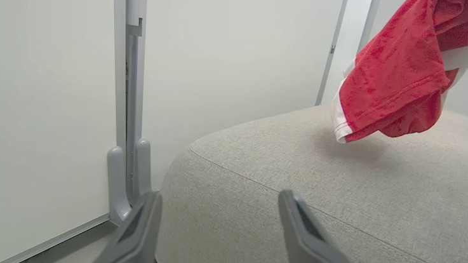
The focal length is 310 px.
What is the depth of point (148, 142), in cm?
74.1
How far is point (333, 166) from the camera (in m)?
0.409
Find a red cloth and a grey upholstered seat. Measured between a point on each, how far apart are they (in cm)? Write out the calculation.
Red cloth: at (459, 14), depth ≈ 35.6 cm
Grey upholstered seat: at (436, 206), depth ≈ 34.2 cm
Offset across the image ≈ 23.1 cm
Depth offset = 35.6 - 34.2 = 1.4 cm
Distance = √(offset across the image² + depth offset²) = √(23.1² + 1.4²) = 23.1 cm
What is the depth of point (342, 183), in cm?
37.5
